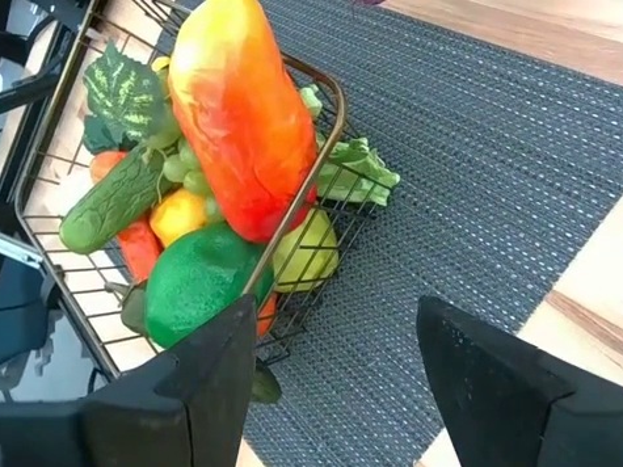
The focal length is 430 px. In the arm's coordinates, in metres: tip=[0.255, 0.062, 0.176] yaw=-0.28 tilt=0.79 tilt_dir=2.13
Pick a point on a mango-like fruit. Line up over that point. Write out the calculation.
Mango-like fruit: pixel (241, 120)
Spot straight below the gripper: (503, 304)
Offset right in the picture: about -0.068 m
Offset up in the picture: about 0.079 m
Picture right, in the arm's axes = (cos(yaw), sin(yaw)) = (cos(-0.28), sin(-0.28)) = (0.961, -0.276)
Picture up, in the arm's axes = (-sin(yaw), cos(yaw)) = (0.276, 0.961)
Move = offset right * picture right + offset up * picture up = -0.068 * (0.961, -0.276) + 0.079 * (0.276, 0.961) = (-0.044, 0.095) m
New position = tip + move = (0.255, 0.062) + (-0.044, 0.095) = (0.211, 0.157) m
Distance to move = sqrt((-0.044)^2 + 0.095^2) = 0.105 m
Already lined up (within 0.02 m)? 0.105 >= 0.02, so no
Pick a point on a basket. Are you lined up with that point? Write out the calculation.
Basket: pixel (339, 110)
Spot straight below the gripper: (503, 304)
Offset right in the picture: about -0.039 m
Offset up in the picture: about 0.088 m
Picture right, in the arm's axes = (cos(yaw), sin(yaw)) = (cos(-0.28), sin(-0.28)) = (0.961, -0.276)
Picture up, in the arm's axes = (-sin(yaw), cos(yaw)) = (0.276, 0.961)
Move = offset right * picture right + offset up * picture up = -0.039 * (0.961, -0.276) + 0.088 * (0.276, 0.961) = (-0.013, 0.095) m
New position = tip + move = (0.255, 0.062) + (-0.013, 0.095) = (0.242, 0.157) m
Distance to move = sqrt((-0.013)^2 + 0.095^2) = 0.096 m
Lined up (within 0.02 m)? 0.096 >= 0.02, so no
